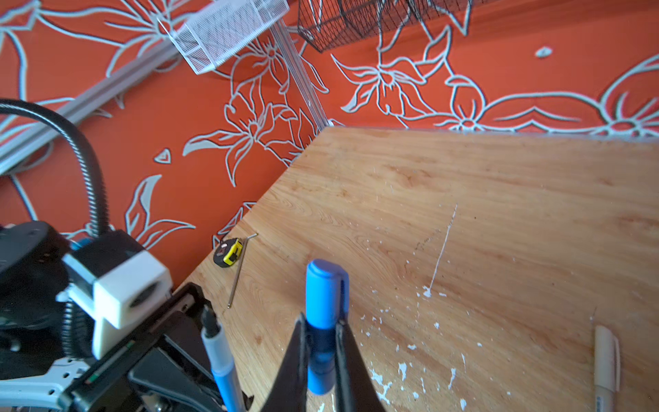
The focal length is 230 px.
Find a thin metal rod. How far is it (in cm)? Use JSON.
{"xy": [255, 235], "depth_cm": 64.1}
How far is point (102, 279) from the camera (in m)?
0.131
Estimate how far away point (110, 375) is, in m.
0.158
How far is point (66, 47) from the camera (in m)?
0.457
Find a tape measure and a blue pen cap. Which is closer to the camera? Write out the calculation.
Tape measure: pixel (227, 252), depth ≈ 59.5 cm
Blue pen cap: pixel (328, 282), depth ≈ 8.2 cm
Compare the depths: 8.2 < 59.5
Answer: blue pen cap
